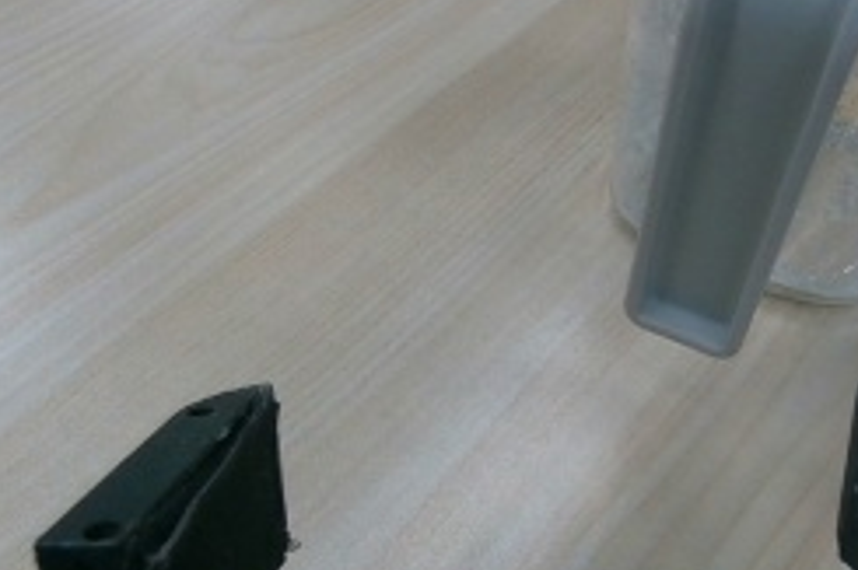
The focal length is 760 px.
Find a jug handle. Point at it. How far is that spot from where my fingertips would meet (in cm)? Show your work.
Where the fingertips would meet: pixel (569, 421), depth: about 11.4 cm
Jug handle: pixel (779, 12), depth: about 9.8 cm
Ahead = object depth - fingertip depth = 9.8 - 11.4 = -1.6 cm
Right of the fingertips: about 2.6 cm
Down from the fingertips: about -5.4 cm
Straight-line distance = sqrt(ahead^2 + right^2 + down^2) = sqrt((-1.6)^2 + 2.6^2 + (-5.4)^2) = 6.2 cm
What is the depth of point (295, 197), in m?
0.195
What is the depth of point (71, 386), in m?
0.163
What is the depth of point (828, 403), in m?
0.158
